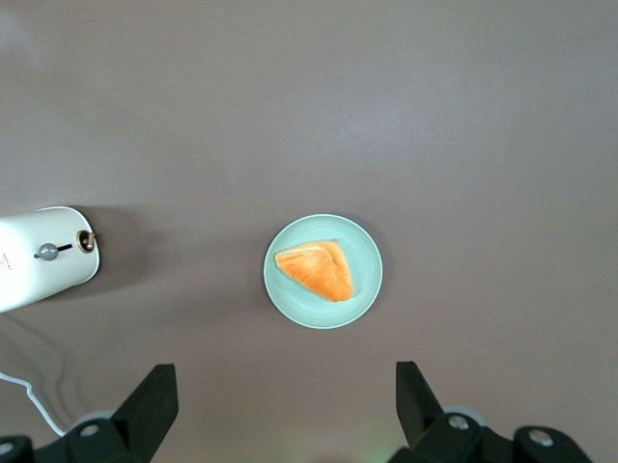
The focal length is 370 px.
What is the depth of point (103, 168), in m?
0.62
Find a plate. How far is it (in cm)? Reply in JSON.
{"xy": [307, 309], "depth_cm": 64.6}
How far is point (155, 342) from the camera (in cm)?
67.1
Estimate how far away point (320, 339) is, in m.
0.67
